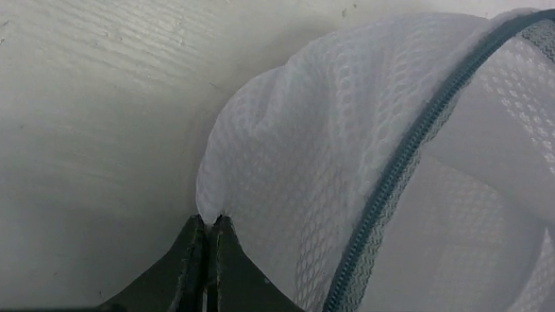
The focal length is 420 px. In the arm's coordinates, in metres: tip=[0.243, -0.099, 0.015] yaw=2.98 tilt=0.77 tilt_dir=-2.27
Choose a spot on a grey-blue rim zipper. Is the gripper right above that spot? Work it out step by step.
Grey-blue rim zipper: at (456, 82)
Spot straight below the gripper: (208, 215)
Offset right in the picture: about 0.054 m
Offset up in the picture: about 0.051 m
Picture right, in the arm's axes = (cos(yaw), sin(yaw)) = (cos(2.98), sin(2.98)) = (-0.987, 0.161)
Picture up, in the arm's axes = (-sin(yaw), cos(yaw)) = (-0.161, -0.987)
Move = offset right * picture right + offset up * picture up = 0.054 * (-0.987, 0.161) + 0.051 * (-0.161, -0.987) = (-0.062, -0.042) m
New position = tip + move = (0.243, -0.099) + (-0.062, -0.042) = (0.181, -0.141) m
Length of the move = sqrt((-0.062)^2 + (-0.042)^2) = 0.075 m
Lined up (within 0.02 m)? 0.075 >= 0.02, so no
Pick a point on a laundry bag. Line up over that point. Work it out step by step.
Laundry bag: at (389, 171)
Spot straight below the gripper: (208, 215)
Offset right in the picture: about 0.034 m
Offset up in the picture: about 0.026 m
Picture right, in the arm's axes = (cos(yaw), sin(yaw)) = (cos(2.98), sin(2.98)) = (-0.987, 0.161)
Picture up, in the arm's axes = (-sin(yaw), cos(yaw)) = (-0.161, -0.987)
Move = offset right * picture right + offset up * picture up = 0.034 * (-0.987, 0.161) + 0.026 * (-0.161, -0.987) = (-0.038, -0.020) m
New position = tip + move = (0.243, -0.099) + (-0.038, -0.020) = (0.205, -0.119) m
Length of the move = sqrt((-0.038)^2 + (-0.020)^2) = 0.043 m
Lined up to begin with (within 0.02 m)? 0.043 >= 0.02, so no
